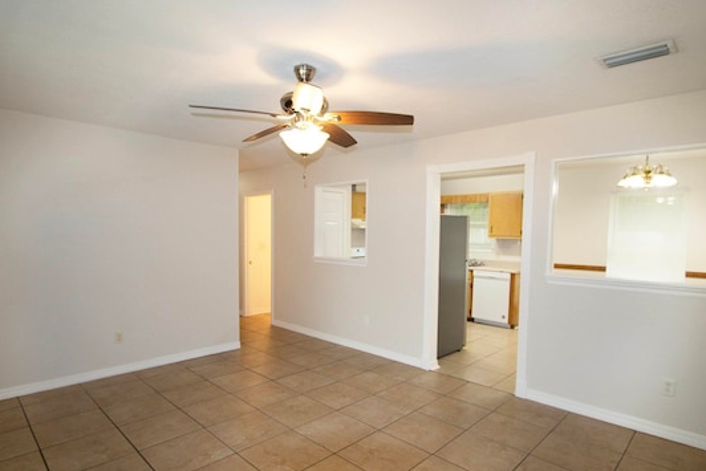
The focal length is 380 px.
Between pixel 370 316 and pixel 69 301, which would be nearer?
pixel 69 301

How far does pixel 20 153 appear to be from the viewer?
11.4 feet

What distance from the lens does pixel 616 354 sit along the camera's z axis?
3.00 meters

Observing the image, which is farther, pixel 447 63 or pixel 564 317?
pixel 564 317

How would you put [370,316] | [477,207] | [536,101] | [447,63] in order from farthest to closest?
[477,207]
[370,316]
[536,101]
[447,63]

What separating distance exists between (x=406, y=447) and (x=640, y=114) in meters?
3.03

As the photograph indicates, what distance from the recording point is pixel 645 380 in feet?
9.38

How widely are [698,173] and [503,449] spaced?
13.9ft

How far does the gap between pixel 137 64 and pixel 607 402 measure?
4.27 m

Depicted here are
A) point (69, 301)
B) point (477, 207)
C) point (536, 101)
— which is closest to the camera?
point (536, 101)

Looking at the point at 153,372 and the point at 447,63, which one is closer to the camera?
the point at 447,63

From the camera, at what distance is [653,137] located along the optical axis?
283cm

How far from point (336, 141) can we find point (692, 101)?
2.54 m

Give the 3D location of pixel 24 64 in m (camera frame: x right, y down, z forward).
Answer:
(-2.08, -1.08, 2.48)

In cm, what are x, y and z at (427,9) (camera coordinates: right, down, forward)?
(35, -104, 179)

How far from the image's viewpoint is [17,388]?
11.2 feet

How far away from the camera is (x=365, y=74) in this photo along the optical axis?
2.52m

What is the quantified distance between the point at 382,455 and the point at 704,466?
2128mm

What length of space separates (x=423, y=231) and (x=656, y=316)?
216 cm

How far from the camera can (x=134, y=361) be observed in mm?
4111

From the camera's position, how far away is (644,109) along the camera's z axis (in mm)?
2868

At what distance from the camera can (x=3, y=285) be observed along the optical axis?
3382 mm

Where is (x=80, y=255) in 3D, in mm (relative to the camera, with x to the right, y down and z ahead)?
(-2695, 203, 3764)
